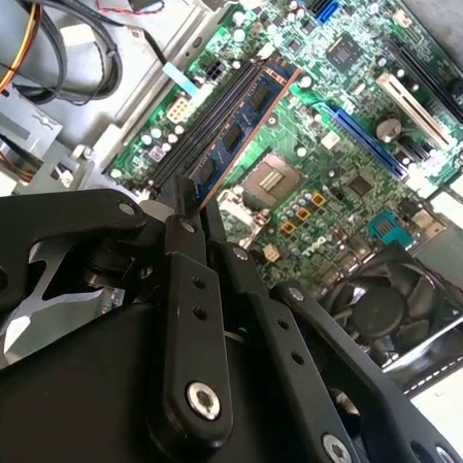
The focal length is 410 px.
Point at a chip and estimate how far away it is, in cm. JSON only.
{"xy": [343, 55], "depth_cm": 31.1}
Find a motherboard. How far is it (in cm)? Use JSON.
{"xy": [325, 178], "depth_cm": 36.1}
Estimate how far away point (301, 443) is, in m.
0.064
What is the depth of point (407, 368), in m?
0.276
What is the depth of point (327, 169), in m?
0.357
